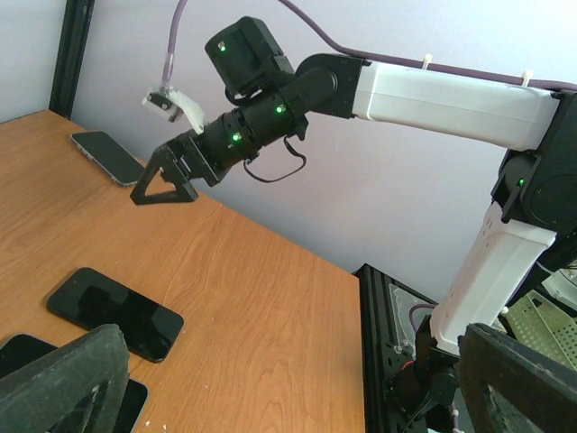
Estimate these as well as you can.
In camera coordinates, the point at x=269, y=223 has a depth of 78.9 centimeters.
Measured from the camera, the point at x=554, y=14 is 53.5 centimeters away.
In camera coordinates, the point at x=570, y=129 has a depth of 30.2 centimeters.
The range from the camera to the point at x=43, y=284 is 40.9 centimeters.
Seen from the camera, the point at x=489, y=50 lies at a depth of 56.9 centimeters.
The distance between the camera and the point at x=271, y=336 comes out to 51.8 centimeters.
